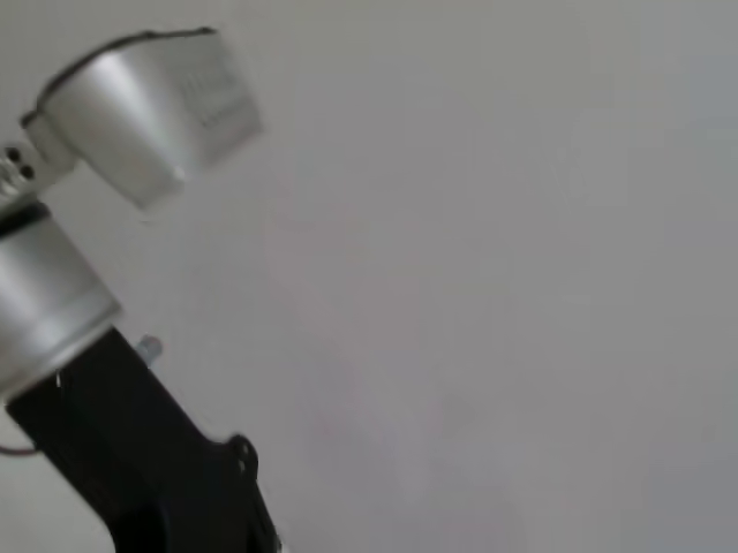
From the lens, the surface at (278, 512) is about 578 millimetres away.
